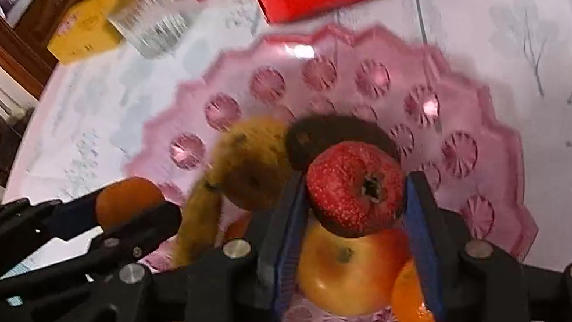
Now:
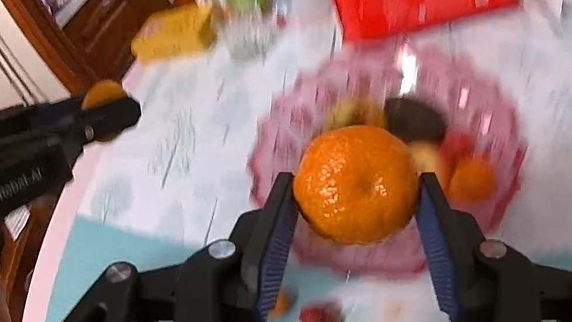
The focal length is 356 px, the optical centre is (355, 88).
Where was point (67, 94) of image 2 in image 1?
[29, 95]
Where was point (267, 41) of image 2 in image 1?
[180, 25]
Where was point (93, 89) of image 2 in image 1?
moved
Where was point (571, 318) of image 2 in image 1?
on the gripper
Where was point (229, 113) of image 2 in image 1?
[130, 129]
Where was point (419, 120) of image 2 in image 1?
hidden
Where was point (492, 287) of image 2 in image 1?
on the gripper
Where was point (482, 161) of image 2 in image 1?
hidden
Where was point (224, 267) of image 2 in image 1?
on the gripper
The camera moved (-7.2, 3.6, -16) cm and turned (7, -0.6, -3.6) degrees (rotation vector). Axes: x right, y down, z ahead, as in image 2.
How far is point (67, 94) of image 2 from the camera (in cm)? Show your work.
Match in image 1: (29, 95)
Lens distortion: too large to triangulate
Estimated depth ≈ 109.1 cm
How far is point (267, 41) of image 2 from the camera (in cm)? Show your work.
Match in image 1: (180, 25)
Lens distortion: too large to triangulate
Estimated depth ≈ 58.0 cm
